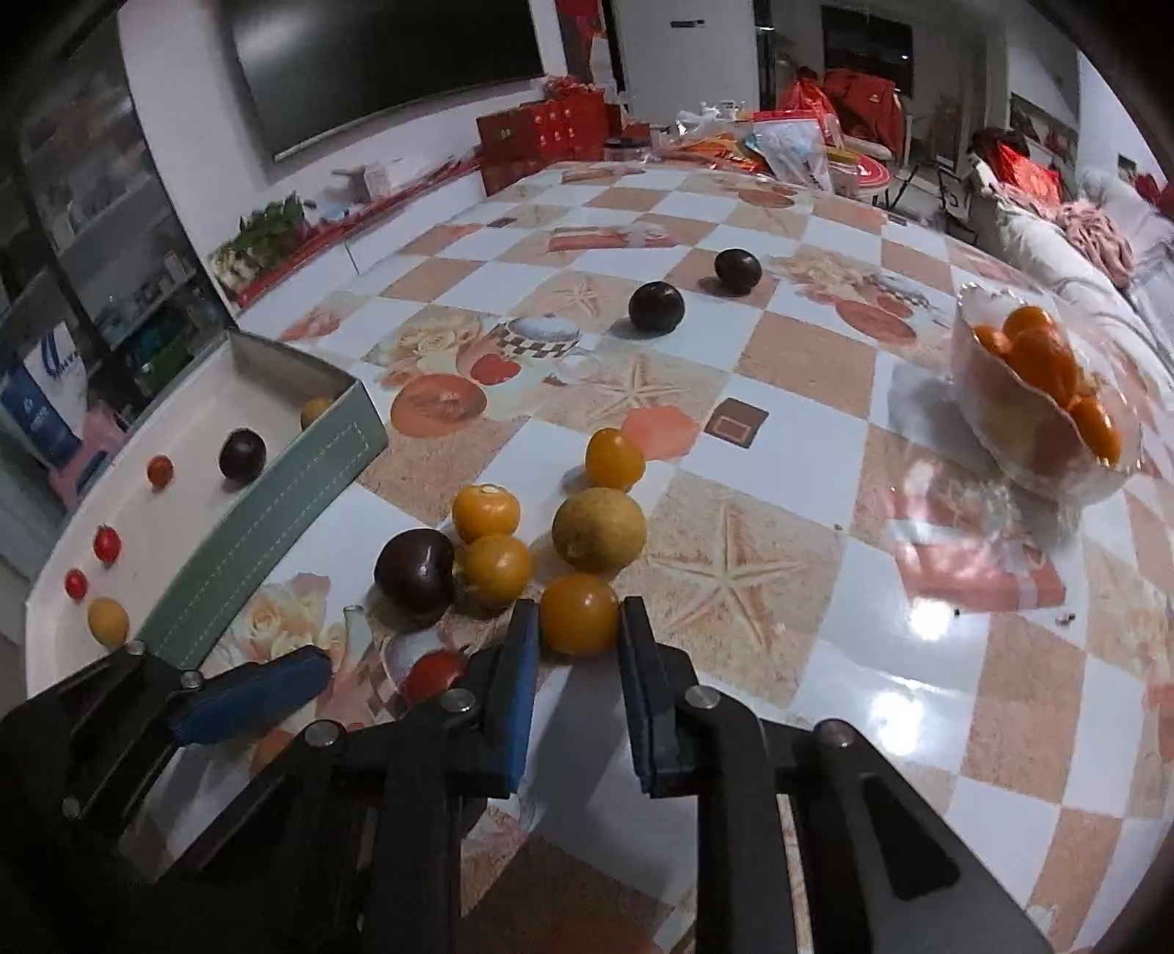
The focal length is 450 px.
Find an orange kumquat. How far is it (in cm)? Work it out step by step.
Position in the image: (580, 613)
Edges: (579, 572), (579, 657)
Span in the image = 657 - 572 = 85 px
Physical span ≈ 2.3 cm
Depth = focal length × physical span / span in the image = 450 × 2.3 / 85 = 12.2 cm
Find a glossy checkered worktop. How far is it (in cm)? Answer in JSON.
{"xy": [910, 734], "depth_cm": 9.1}
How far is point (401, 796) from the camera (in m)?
0.054
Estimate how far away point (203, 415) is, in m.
0.242
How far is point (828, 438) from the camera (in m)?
0.159
